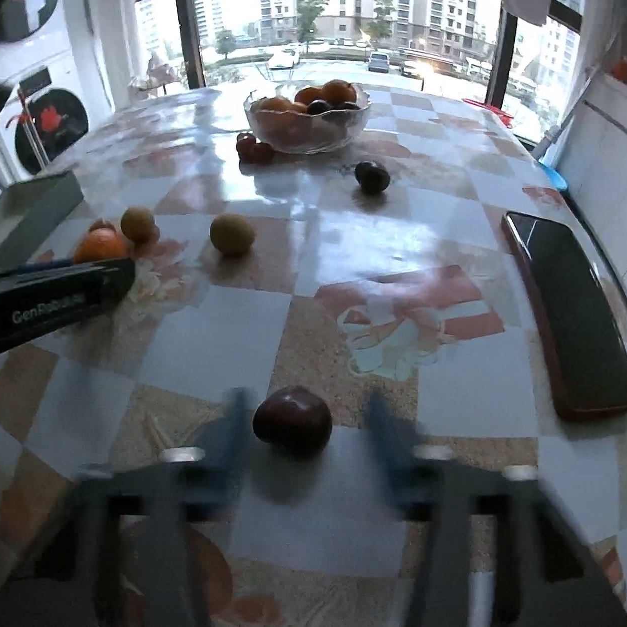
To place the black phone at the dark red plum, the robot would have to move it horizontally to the left in the image.
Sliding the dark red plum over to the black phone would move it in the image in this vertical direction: up.
